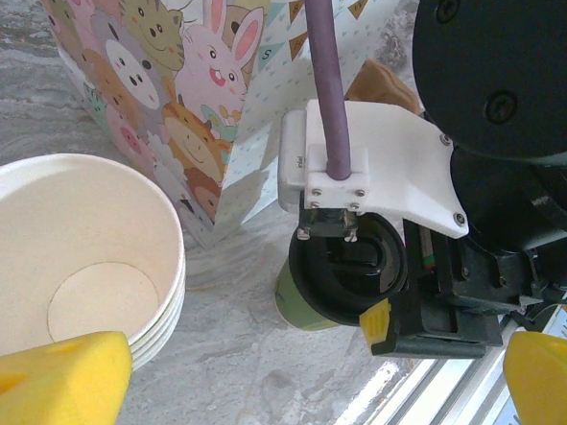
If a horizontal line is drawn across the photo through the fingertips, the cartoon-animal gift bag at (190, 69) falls above it.
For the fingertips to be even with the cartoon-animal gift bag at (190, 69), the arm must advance 134 mm.
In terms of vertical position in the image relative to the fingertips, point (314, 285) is further up.
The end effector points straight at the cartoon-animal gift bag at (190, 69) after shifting 65 mm to the left and 55 mm up.
